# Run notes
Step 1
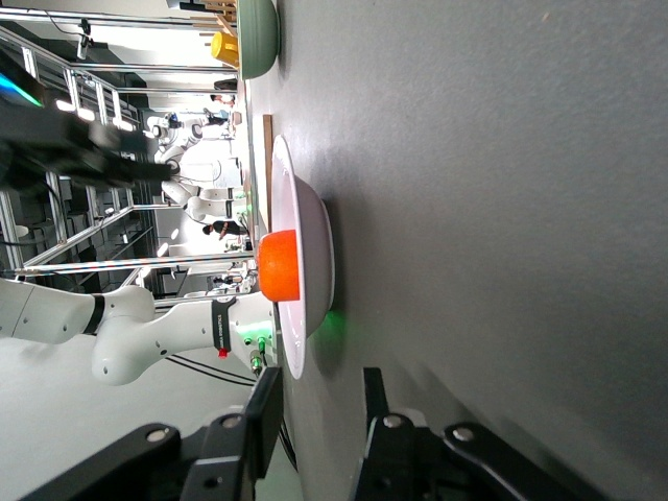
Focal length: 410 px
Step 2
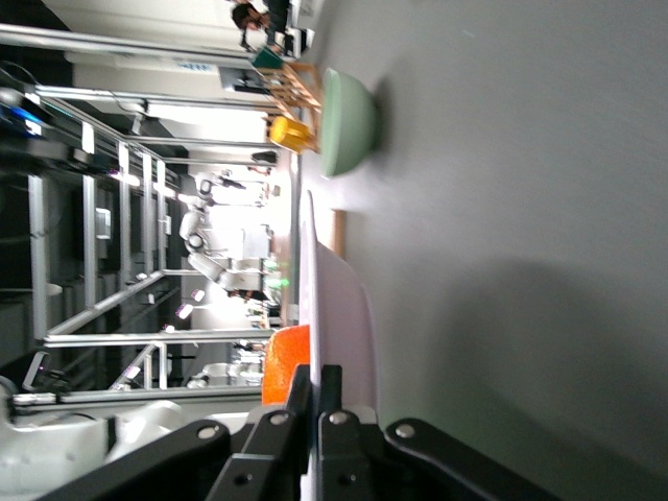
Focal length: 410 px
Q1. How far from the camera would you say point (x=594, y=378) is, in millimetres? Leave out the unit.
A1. 166

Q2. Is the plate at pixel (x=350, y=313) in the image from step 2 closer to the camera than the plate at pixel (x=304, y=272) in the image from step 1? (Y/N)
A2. Y

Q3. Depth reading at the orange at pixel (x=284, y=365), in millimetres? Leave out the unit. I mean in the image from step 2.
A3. 218

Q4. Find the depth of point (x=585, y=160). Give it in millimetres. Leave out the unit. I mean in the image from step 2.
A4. 173

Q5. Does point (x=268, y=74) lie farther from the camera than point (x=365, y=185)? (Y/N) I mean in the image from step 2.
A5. Y

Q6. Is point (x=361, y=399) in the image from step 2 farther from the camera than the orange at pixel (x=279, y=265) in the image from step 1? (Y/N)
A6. N

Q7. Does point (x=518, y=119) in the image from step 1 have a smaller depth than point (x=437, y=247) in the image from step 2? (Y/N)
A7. Y

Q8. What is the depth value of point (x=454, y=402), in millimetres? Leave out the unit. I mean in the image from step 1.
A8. 152

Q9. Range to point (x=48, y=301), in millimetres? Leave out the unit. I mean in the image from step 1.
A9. 783

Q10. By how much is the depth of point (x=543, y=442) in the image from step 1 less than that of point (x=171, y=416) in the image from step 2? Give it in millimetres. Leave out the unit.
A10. 693

